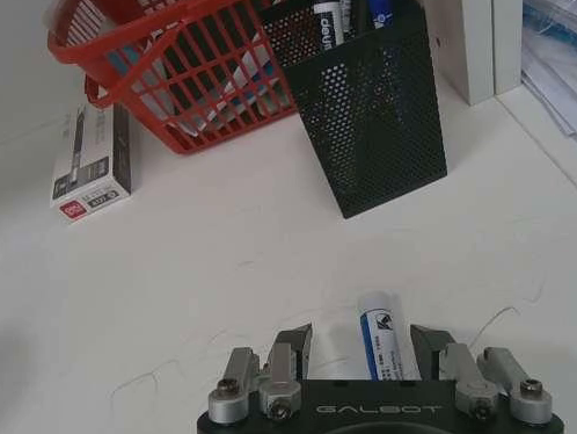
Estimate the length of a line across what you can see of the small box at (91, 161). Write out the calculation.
Real size ~ 6.3 cm
Opposite edges: (57, 161), (131, 161)
Size in the image = 131 - 57 = 74 px
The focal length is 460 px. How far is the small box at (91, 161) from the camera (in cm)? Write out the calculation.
Distance from the camera = focal length * real size / size in the image = 460 * 6.3 / 74 = 39.2 cm
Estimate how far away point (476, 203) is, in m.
0.270
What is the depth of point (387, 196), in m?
0.285
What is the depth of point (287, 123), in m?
0.371
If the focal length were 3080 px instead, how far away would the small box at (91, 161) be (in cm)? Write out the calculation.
Distance from the camera = focal length * real size / size in the image = 3080 * 6.3 / 74 = 262.2 cm
